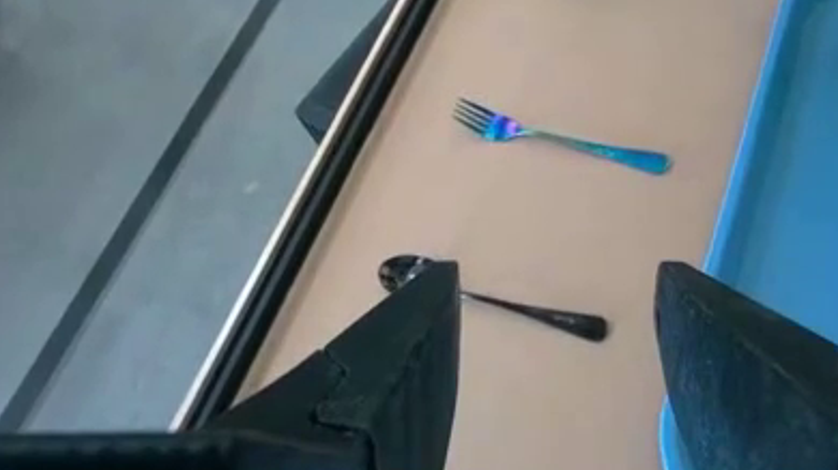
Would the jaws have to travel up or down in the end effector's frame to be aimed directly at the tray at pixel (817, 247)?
Down.
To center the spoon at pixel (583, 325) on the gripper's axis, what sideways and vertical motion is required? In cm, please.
4.9 cm to the right; 21.1 cm down.
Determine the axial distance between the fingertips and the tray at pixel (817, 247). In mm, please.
322 mm.
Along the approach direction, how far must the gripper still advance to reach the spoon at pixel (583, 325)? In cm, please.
32.1 cm.
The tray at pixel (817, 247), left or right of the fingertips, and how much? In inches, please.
8.0 in to the right.
